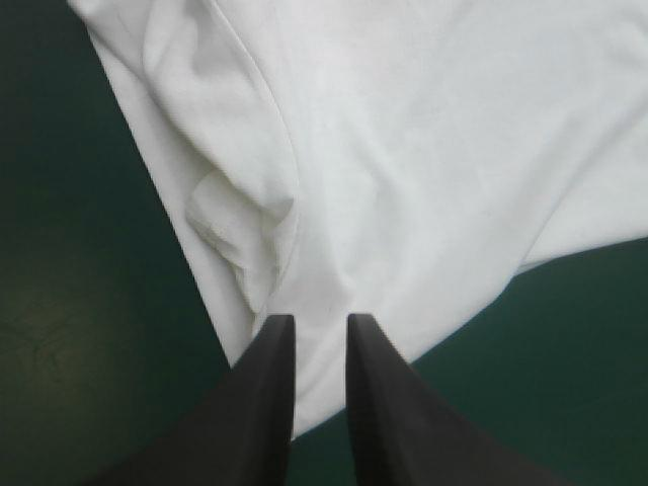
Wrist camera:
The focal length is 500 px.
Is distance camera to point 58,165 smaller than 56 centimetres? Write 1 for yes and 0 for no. 1
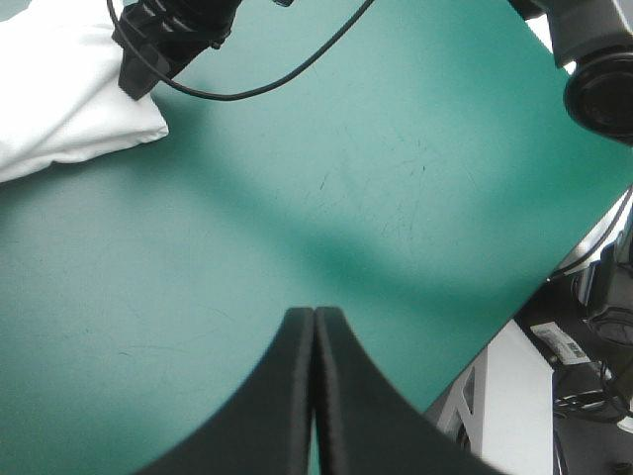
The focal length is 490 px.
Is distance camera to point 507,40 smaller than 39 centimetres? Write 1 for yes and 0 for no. 0
